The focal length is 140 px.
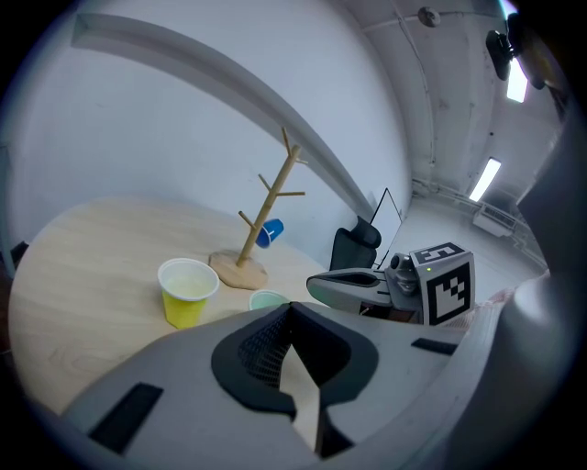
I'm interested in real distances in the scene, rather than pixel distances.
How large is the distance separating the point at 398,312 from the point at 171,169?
933 millimetres

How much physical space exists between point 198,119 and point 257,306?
87.5cm

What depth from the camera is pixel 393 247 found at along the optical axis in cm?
310.1

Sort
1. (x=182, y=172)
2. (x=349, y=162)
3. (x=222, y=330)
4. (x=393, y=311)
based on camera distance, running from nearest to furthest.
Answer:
(x=222, y=330)
(x=393, y=311)
(x=182, y=172)
(x=349, y=162)

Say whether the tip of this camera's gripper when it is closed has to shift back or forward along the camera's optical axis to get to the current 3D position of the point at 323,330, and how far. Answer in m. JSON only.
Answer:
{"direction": "back", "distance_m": 0.043}

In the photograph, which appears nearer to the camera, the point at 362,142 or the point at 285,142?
the point at 285,142

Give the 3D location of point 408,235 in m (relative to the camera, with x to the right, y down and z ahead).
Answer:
(3.009, 0.128, 2.911)

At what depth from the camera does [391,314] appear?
0.10 metres

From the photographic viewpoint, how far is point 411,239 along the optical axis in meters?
2.84

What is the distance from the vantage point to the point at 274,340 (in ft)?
0.25

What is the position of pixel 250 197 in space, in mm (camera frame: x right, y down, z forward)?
(-262, -215, 879)

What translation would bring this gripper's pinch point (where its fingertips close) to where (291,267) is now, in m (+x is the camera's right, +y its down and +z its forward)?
(-0.006, 0.090, 0.414)

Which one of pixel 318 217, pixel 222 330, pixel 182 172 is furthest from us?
pixel 318 217

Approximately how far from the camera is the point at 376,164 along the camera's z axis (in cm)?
134.2

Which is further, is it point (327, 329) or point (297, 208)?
point (297, 208)

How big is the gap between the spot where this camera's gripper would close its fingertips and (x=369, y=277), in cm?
12.3

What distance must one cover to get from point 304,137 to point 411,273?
3.426ft

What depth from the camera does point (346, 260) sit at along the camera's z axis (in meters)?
0.93

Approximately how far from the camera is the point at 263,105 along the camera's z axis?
0.66 meters

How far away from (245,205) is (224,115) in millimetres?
554

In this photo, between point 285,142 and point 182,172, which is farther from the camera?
point 182,172

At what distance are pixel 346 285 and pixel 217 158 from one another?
2.768 ft

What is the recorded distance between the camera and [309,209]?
121.1cm

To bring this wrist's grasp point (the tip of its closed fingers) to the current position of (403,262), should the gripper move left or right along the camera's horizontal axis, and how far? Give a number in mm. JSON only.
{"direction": "right", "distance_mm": 128}

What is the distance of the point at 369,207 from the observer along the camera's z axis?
64.19 inches

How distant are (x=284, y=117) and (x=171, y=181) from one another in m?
0.77

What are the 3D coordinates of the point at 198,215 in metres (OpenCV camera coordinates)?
(-0.413, -0.068, 0.553)
